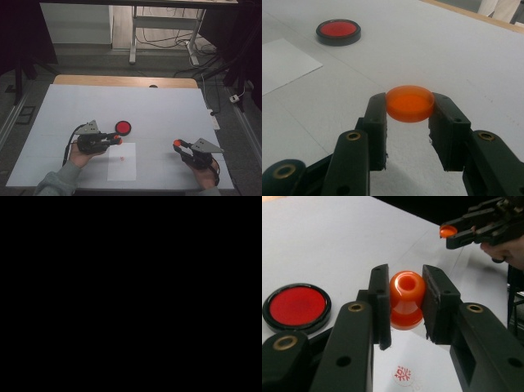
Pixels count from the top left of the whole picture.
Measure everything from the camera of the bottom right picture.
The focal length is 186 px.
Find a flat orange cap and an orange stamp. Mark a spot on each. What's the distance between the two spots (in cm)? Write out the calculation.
Flat orange cap: pixel (447, 230), depth ≈ 29.2 cm
Orange stamp: pixel (406, 299), depth ≈ 9.2 cm
Difference in the image plane ≈ 13.4 cm
Depth difference = 29.2 - 9.2 = 20.0 cm
Straight-line distance = sqrt(difference in the image plane^2 + depth difference^2) = sqrt(13.4^2 + 20.0^2) = 24.1 cm
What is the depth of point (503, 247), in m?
0.29
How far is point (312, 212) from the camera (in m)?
0.38
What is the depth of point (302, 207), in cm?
38.2
